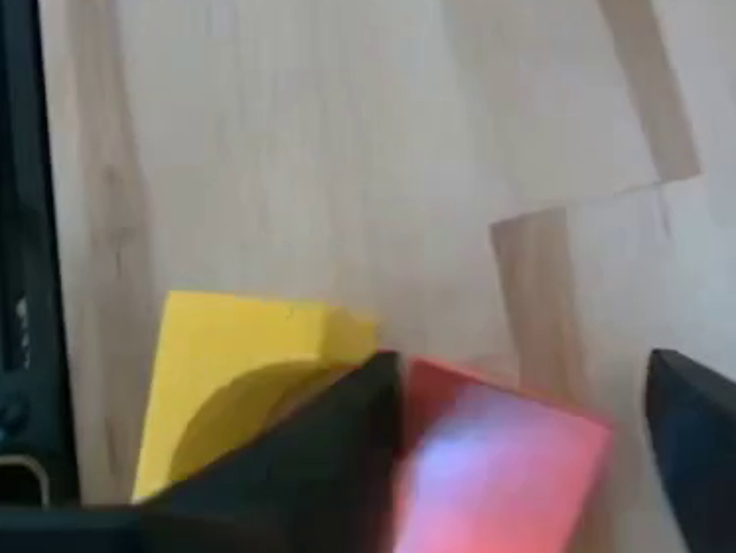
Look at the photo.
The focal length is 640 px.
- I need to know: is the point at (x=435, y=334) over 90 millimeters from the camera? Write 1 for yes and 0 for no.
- 1
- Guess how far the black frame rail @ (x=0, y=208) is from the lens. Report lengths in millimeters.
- 165 millimeters
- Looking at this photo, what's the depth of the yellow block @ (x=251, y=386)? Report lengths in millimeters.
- 110 millimeters
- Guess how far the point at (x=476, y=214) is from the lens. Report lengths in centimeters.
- 13.1 centimeters
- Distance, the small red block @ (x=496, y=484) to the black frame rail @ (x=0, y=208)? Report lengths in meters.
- 0.135 meters
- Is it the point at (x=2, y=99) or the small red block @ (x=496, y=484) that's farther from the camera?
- the point at (x=2, y=99)
